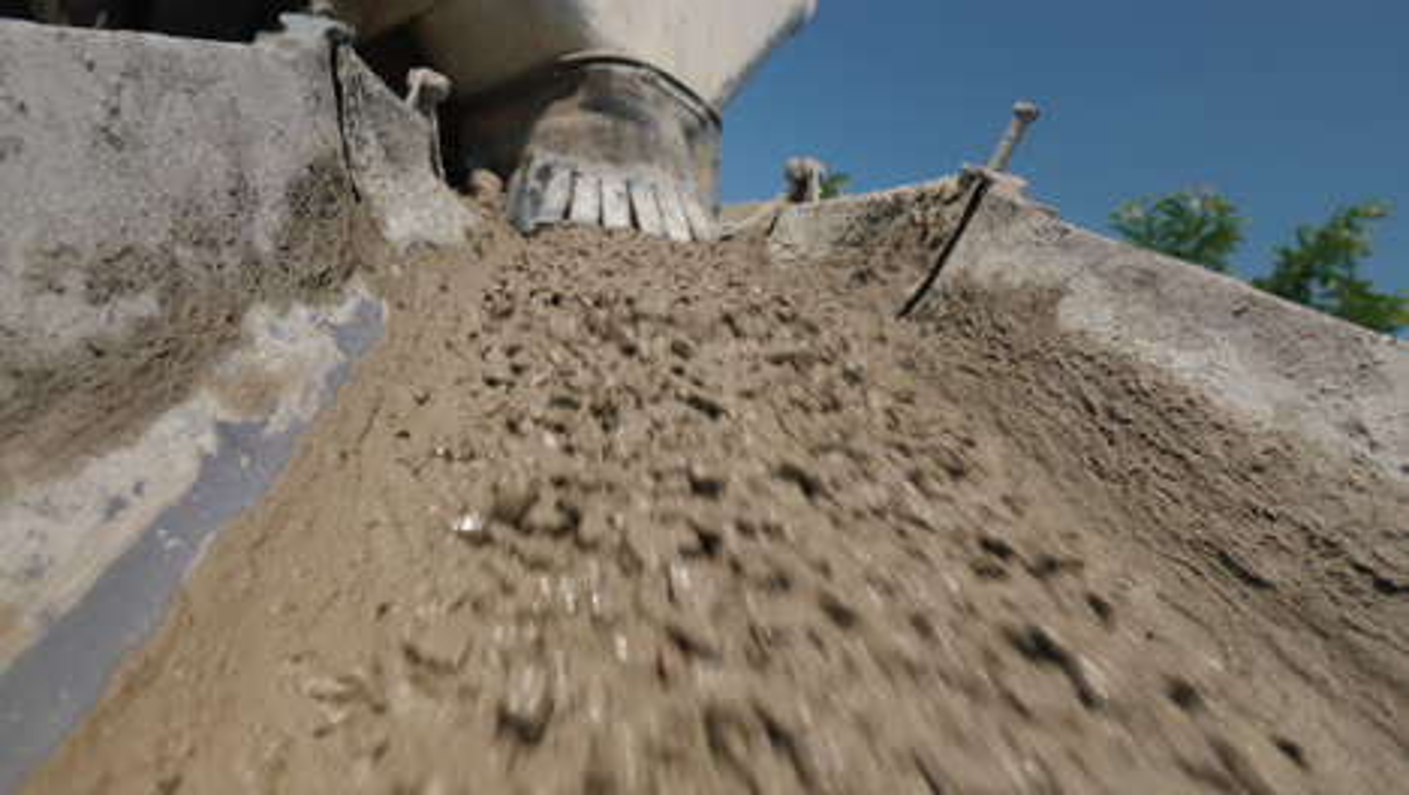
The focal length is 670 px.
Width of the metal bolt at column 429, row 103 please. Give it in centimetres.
4 cm, roughly.

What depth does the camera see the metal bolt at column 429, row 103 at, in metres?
Depth: 0.63 m.

